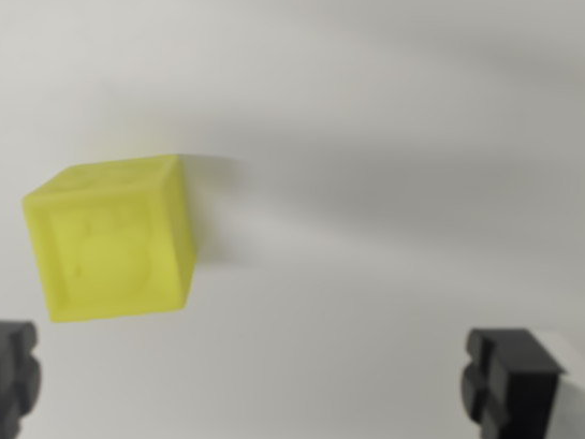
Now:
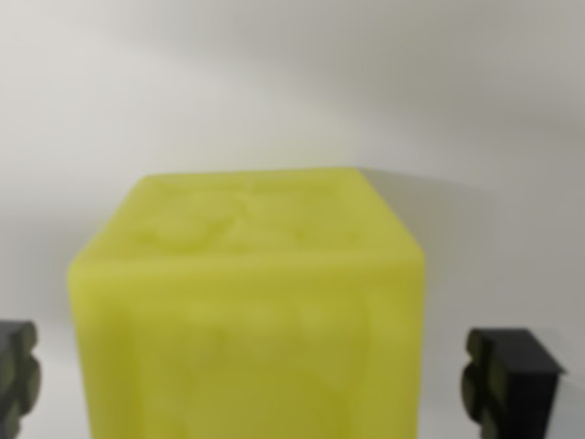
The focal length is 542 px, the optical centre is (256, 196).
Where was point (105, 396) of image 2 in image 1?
[41, 253]
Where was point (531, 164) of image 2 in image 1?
[263, 143]
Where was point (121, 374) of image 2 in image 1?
[47, 242]
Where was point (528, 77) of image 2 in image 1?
[252, 100]
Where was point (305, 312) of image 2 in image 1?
[120, 210]
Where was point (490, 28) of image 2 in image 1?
[227, 77]
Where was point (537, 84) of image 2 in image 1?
[257, 102]
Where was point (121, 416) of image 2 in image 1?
[49, 262]
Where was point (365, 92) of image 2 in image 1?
[172, 113]
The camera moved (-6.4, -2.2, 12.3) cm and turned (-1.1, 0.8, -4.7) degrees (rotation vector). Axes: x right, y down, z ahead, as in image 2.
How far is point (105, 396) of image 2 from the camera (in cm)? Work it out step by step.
Match in image 1: (41, 253)
Lens distortion: small
Corrected for the turn = (41, 253) rotated by (1.1, -0.8, 4.7) degrees = (29, 225)
Parallax in y = 225 - 396 = -171 px
Pixels from centre = 225 - 196 = 29 px
Depth = (focal length * move down - pixels from centre * move ahead) / parallax = (542 * (-2.2) - 29 * 12.3) / (-171) = (-1192.4 - 356.7) / (-171) = -1549.1 / (-171) = 9.1 cm
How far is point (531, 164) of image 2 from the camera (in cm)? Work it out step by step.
Match in image 1: (263, 143)
Lens distortion: small
Corrected for the turn = (263, 143) rotated by (1.1, -0.8, 4.7) degrees = (260, 133)
Parallax in x = 260 - 531 = -271 px
Pixels from centre = 260 - 256 = 4 px
Depth = (focal length * move right - pixels from centre * move ahead) / parallax = (542 * (-6.4) - 4 * 12.3) / (-271) = (-3468.8 - 49.2) / (-271) = -3518 / (-271) = 13.0 cm
